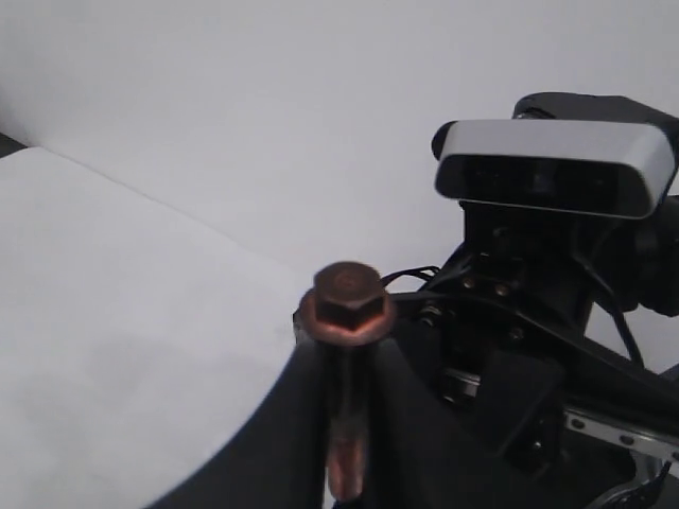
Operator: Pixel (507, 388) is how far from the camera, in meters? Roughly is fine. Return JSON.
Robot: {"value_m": 0.16}
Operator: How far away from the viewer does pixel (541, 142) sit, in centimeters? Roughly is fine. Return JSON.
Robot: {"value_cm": 18}
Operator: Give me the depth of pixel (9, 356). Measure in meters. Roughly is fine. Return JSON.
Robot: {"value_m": 0.40}
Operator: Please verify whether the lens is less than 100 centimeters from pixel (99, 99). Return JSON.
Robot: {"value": true}
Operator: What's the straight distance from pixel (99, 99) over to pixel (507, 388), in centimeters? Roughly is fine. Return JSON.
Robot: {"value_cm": 64}
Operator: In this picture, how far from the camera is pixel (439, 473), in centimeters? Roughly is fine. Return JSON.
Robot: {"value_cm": 7}
